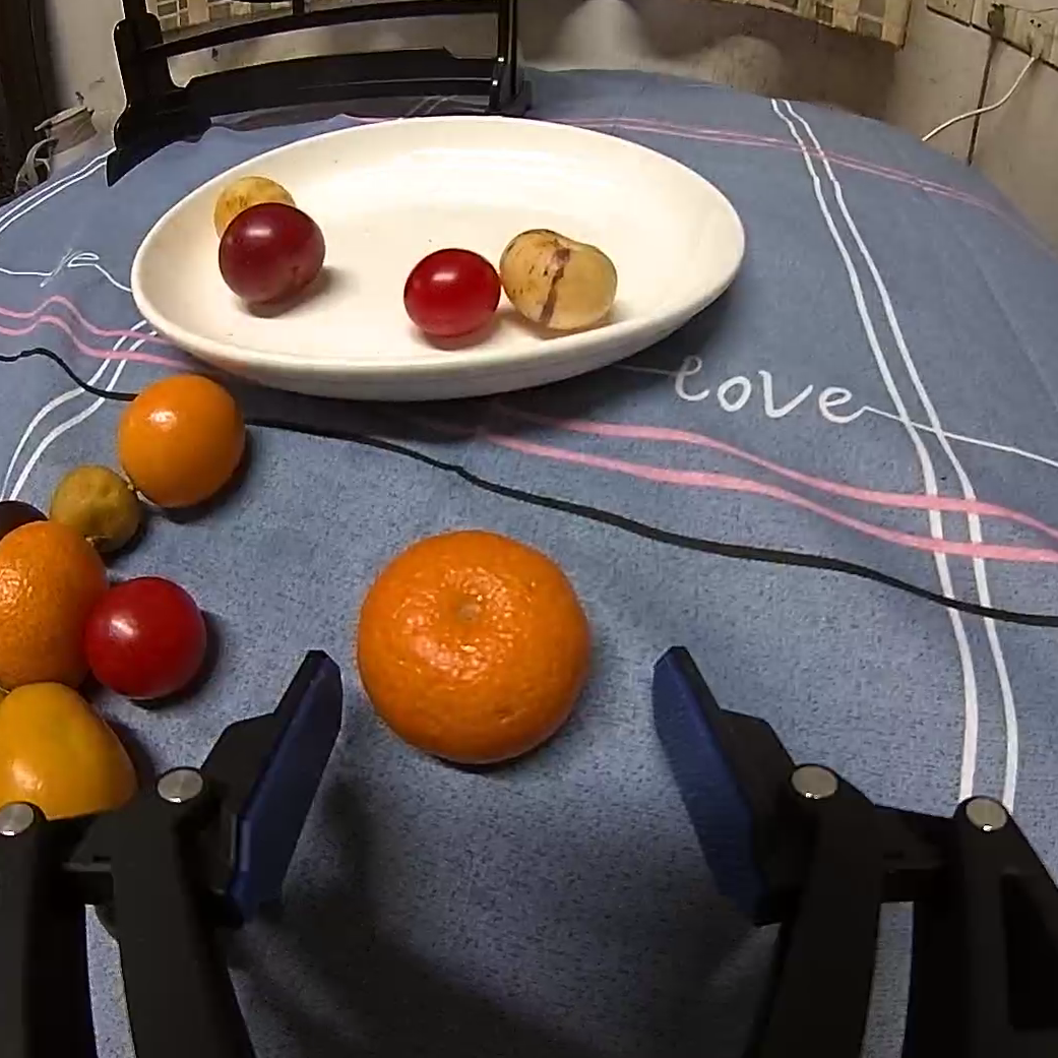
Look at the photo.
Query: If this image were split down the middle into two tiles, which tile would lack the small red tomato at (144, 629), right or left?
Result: Right.
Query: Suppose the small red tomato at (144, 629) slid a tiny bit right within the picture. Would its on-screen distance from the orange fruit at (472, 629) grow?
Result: No.
